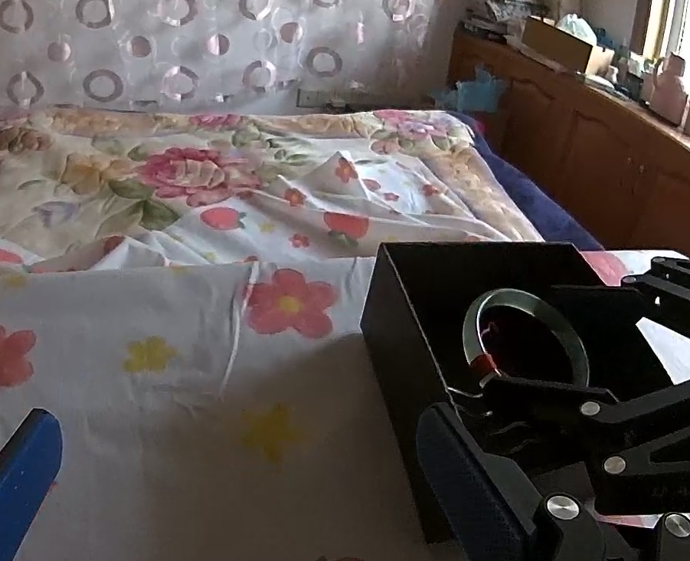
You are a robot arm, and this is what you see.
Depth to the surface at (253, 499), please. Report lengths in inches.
6.8 in

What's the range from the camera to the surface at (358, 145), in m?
1.157 m

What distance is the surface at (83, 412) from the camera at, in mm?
183 mm

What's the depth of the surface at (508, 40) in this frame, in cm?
173.2 cm

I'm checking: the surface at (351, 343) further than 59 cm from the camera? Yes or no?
no

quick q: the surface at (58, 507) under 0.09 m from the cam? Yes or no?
no

